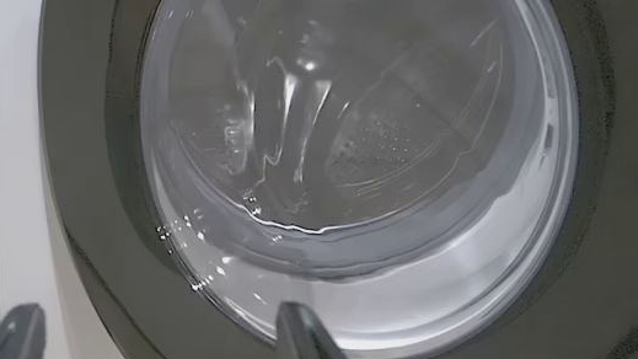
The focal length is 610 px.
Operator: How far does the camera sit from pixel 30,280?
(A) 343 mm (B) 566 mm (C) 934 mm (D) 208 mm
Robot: (B) 566 mm
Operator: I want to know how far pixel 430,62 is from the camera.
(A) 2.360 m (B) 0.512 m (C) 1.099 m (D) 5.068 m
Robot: (B) 0.512 m
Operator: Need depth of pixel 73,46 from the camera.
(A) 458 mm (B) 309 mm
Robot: (A) 458 mm
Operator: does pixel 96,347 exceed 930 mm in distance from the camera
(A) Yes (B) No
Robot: (B) No
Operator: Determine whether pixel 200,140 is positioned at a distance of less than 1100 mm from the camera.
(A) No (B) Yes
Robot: (B) Yes
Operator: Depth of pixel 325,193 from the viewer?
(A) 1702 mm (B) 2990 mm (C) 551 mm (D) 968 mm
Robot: (C) 551 mm
